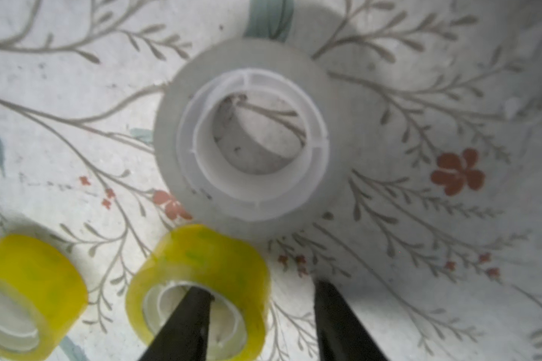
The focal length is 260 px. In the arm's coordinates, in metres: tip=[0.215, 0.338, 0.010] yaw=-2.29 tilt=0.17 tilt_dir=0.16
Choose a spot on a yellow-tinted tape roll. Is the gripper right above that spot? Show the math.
Yellow-tinted tape roll: pixel (38, 293)
Going straight down, the gripper lands at: (267, 297)
Offset right in the picture ≈ -0.087 m
Offset up in the picture ≈ -0.002 m
Picture right, in the arm's axes = (cos(yaw), sin(yaw)) = (cos(-2.29), sin(-2.29)) = (-0.659, -0.752)
Picture up, in the arm's axes = (-sin(yaw), cos(yaw)) = (0.752, -0.659)
Move = offset right × picture right + offset up × picture up = -0.087 × (-0.659, -0.752) + (-0.002) × (0.752, -0.659) = (0.056, 0.067) m
New position = tip + move = (0.215, 0.338) + (0.056, 0.067) = (0.271, 0.405) m
Length of the move = √(0.056² + 0.067²) = 0.087 m
Lined up (within 0.02 m)? 0.087 ≥ 0.02, so no
